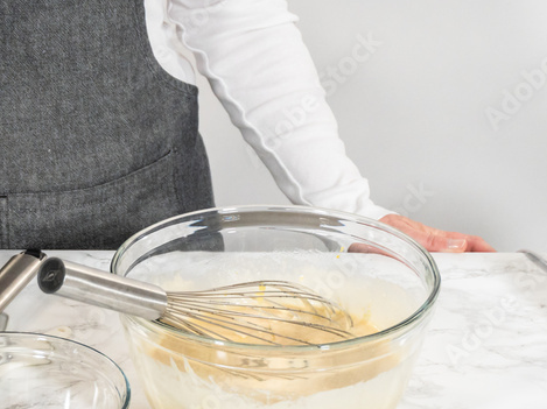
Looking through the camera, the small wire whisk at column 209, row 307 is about 1.086m away.
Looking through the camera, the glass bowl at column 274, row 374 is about 1.005m away.
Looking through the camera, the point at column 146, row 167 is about 1.460m away.
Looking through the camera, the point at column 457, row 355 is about 1.181m away.
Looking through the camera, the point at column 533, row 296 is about 1.264m away.
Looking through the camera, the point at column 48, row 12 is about 1.348m away.
